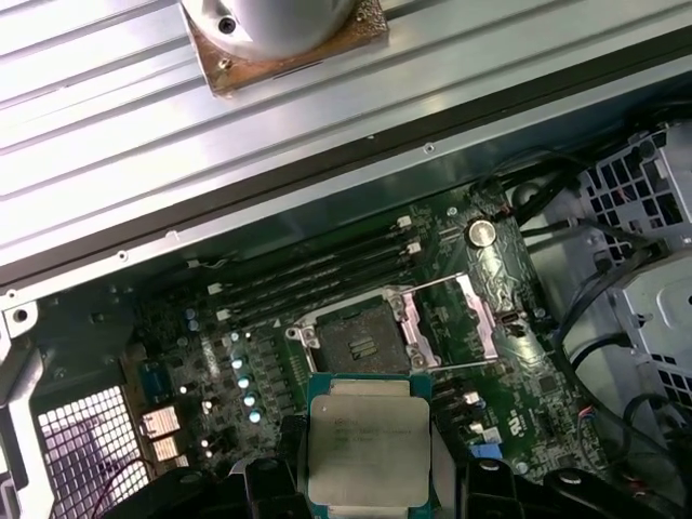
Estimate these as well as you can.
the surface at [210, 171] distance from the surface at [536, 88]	26 cm.
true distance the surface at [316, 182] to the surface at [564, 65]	29 cm.
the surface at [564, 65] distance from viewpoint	35 cm.
